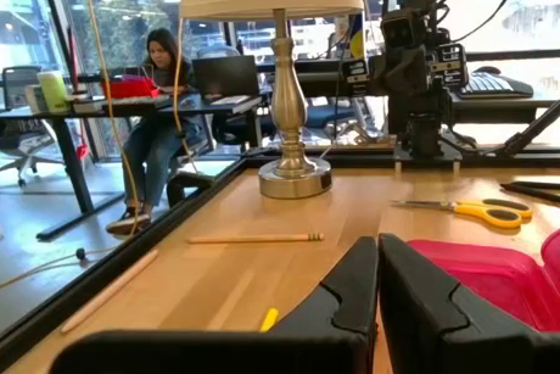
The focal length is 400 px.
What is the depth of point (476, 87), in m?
1.120
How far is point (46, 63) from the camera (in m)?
3.856
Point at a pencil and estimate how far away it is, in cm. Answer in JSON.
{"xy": [83, 314], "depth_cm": 37.8}
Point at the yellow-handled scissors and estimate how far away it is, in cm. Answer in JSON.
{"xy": [502, 212], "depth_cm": 54.1}
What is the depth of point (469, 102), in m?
1.022
